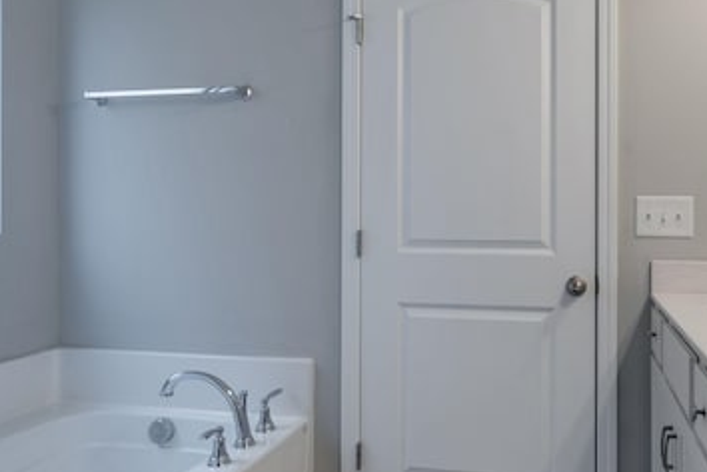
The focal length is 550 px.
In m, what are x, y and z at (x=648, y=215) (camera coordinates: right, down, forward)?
(0.93, -0.06, 1.60)

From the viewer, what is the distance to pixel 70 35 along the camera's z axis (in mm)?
2240

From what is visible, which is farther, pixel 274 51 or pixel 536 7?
pixel 274 51

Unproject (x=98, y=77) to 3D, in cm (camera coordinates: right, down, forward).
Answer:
(-93, -60, 221)

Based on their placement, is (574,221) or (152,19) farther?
(152,19)

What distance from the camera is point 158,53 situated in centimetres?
212

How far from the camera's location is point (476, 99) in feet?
5.67

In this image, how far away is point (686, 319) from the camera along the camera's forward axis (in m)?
1.23

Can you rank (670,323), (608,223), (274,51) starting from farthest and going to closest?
(274,51) → (608,223) → (670,323)

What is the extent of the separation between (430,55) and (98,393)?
1720mm

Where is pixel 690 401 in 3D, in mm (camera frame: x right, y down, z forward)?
(731, 358, 1119)

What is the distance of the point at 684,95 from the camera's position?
1.54 meters

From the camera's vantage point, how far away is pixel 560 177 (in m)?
1.66

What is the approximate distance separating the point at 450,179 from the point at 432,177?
61 millimetres

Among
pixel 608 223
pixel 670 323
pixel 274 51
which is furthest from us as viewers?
pixel 274 51

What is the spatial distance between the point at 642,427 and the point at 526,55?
123cm

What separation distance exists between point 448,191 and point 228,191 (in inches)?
31.2

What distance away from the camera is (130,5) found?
2.14 meters

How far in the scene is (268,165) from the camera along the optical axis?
200cm

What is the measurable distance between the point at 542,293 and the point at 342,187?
2.47 feet

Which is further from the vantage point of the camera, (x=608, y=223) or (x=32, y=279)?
(x=32, y=279)

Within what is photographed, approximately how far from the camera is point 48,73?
7.35 ft

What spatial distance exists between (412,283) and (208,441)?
85 cm
